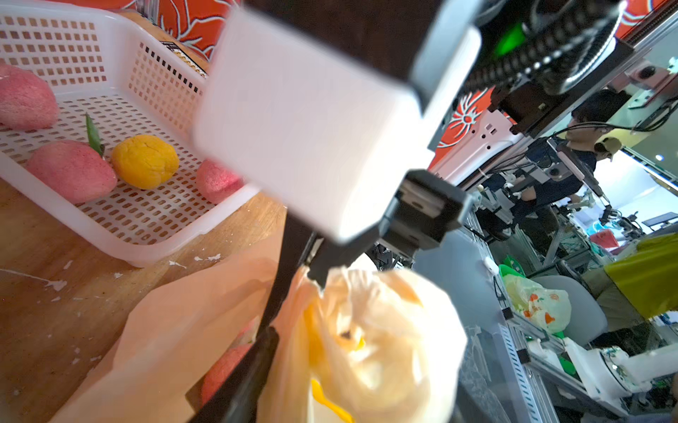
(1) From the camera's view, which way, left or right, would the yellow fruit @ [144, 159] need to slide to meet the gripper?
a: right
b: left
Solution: a
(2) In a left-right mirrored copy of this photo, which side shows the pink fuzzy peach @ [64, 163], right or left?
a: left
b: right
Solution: b
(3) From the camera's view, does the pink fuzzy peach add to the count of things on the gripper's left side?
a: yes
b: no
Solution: a
